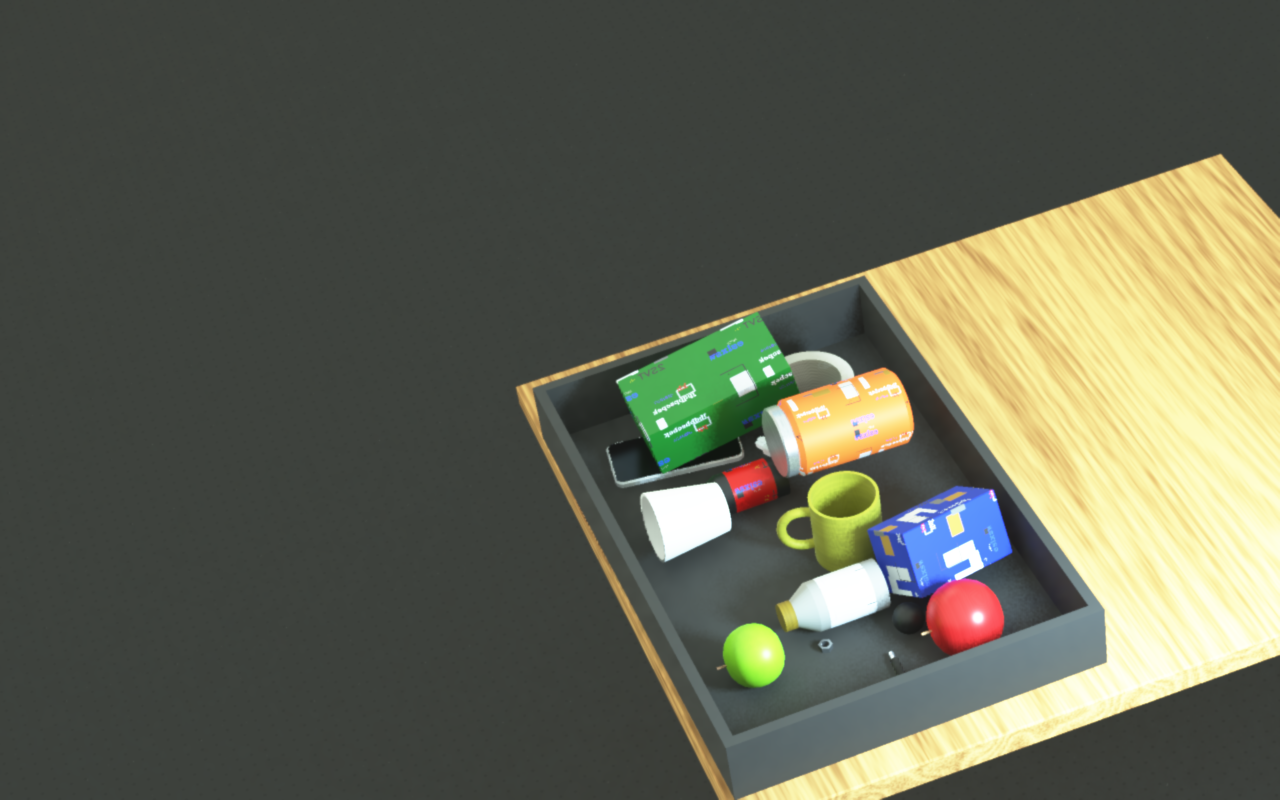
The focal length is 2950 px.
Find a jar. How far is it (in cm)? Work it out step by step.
Pixel: (838, 423)
Opposite edges: (767, 446), (908, 401)
Apparent size = √((908 − 767)² + (446 − 401)²) = 148 px
Real size ≈ 15.6 cm
Distance from the camera = focal length × real size / apparent size = 2950 × 15.6 / 148 = 310.9 cm
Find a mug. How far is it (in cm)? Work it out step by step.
Pixel: (838, 519)
Opposite edges: (778, 521), (881, 521)
Apparent size = 881 − 778 = 103 px
Real size ≈ 10.7 cm
Distance from the camera = focal length × real size / apparent size = 2950 × 10.7 / 103 = 306.5 cm
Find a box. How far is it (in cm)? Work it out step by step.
Pixel: (708, 392)
Opposite edges: (638, 428), (783, 356)
Apparent size = √((783 − 638)² + (428 − 356)²) = 162 px
Real size ≈ 17.4 cm
Distance from the camera = focal length × real size / apparent size = 2950 × 17.4 / 162 = 316.9 cm
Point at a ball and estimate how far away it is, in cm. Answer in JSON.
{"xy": [908, 618], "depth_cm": 297.9}
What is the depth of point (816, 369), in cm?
328.4
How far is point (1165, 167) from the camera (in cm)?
473.6
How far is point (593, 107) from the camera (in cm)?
508.8
